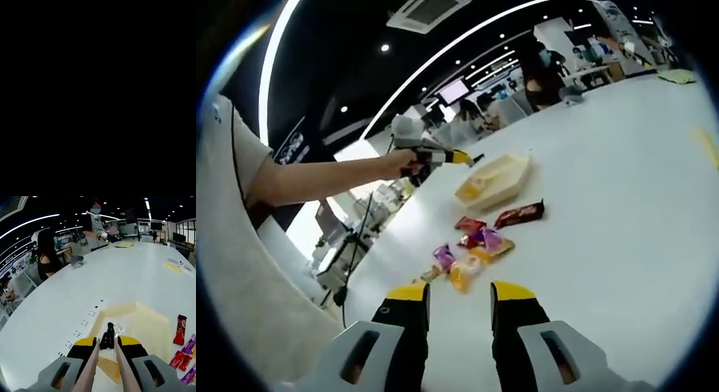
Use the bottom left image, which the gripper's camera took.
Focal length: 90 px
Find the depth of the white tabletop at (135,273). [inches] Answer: about 16.2 in
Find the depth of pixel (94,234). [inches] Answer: about 41.4 in
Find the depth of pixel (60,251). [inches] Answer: about 103.7 in
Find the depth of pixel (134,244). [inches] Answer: about 42.7 in
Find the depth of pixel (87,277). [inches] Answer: about 18.7 in
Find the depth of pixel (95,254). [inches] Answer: about 34.6 in
